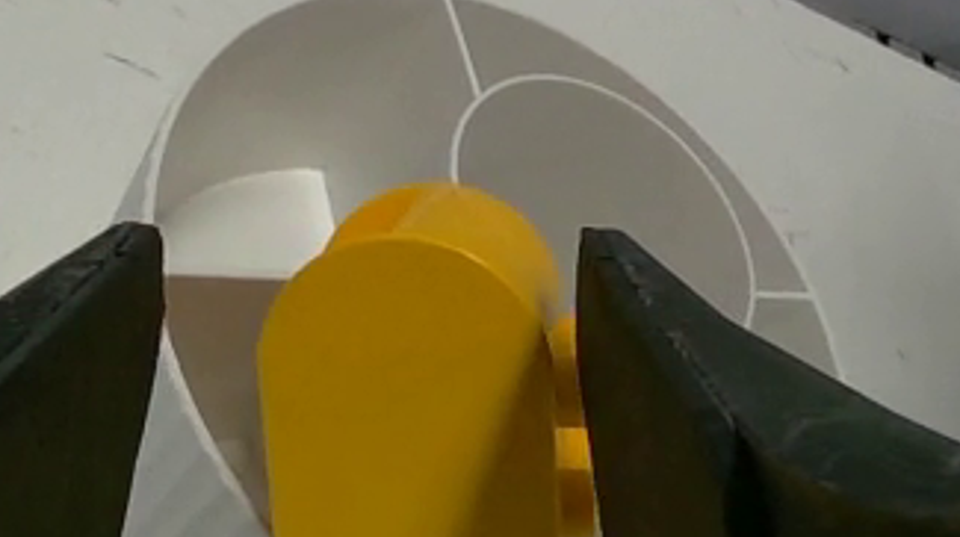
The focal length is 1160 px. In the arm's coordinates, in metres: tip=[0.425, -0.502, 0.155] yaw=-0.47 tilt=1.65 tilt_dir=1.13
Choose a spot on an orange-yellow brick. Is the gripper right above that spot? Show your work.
Orange-yellow brick: pixel (415, 432)
Where the gripper would land: (240, 421)
Offset right in the image ~ 0.010 m
Offset up in the image ~ -0.021 m
Image right, in the arm's axes = (cos(yaw), sin(yaw)) = (cos(-0.47), sin(-0.47)) = (0.892, -0.453)
Image up, in the arm's axes = (-sin(yaw), cos(yaw)) = (0.453, 0.892)
Move = offset right * image right + offset up * image up = 0.010 * (0.892, -0.453) + (-0.021) * (0.453, 0.892) = (-0.001, -0.023) m
New position = tip + move = (0.425, -0.502) + (-0.001, -0.023) = (0.424, -0.525) m
Distance to move = sqrt((-0.001)**2 + (-0.023)**2) = 0.023 m
Lined up (within 0.02 m)? 0.023 >= 0.02, so no
